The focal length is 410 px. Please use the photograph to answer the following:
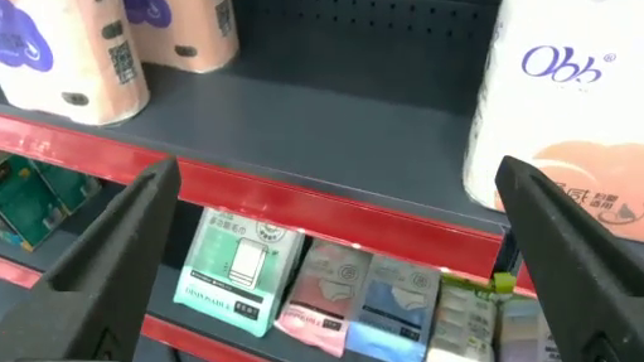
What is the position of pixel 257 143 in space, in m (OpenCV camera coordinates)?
(-0.061, -0.034, 0.377)

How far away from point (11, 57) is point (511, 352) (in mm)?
725

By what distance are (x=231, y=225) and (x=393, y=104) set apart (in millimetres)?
396

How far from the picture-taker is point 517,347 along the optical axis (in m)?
0.624

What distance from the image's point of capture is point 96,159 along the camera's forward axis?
0.408 meters

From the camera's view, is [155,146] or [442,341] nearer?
[155,146]

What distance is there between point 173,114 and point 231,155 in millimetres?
97

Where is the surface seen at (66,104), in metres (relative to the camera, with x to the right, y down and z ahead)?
(-0.251, -0.075, 0.391)

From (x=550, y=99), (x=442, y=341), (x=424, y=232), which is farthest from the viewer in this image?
(x=442, y=341)

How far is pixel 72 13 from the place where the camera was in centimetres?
32.8

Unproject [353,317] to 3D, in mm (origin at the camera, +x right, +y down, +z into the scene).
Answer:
(47, 216, 658)

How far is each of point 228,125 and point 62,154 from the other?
18.7 centimetres

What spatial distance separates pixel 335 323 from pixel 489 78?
19.15 inches

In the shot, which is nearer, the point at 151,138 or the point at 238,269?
the point at 151,138

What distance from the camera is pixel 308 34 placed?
0.538 metres

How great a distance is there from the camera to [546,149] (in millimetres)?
271

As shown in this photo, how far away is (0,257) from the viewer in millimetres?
800

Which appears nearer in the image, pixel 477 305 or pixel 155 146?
pixel 155 146

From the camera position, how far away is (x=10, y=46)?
14.36 inches

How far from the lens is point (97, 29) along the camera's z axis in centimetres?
34.6

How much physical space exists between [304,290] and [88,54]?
0.483 metres

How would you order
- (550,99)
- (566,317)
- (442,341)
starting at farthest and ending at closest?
(442,341) > (550,99) > (566,317)

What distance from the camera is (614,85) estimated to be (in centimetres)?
23.4
